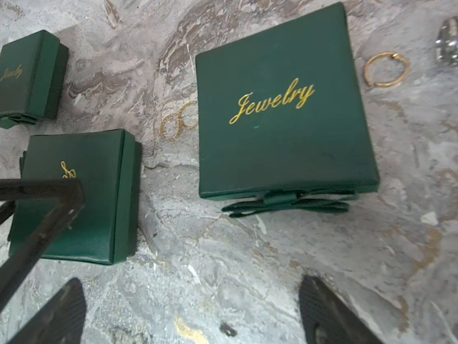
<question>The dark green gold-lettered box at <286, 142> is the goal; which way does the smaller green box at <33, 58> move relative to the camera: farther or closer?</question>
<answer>closer</answer>
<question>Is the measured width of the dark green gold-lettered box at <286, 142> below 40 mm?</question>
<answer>no</answer>
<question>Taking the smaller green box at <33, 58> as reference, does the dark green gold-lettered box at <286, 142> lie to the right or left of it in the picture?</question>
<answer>right</answer>
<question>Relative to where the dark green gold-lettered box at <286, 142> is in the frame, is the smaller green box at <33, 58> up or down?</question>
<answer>up</answer>
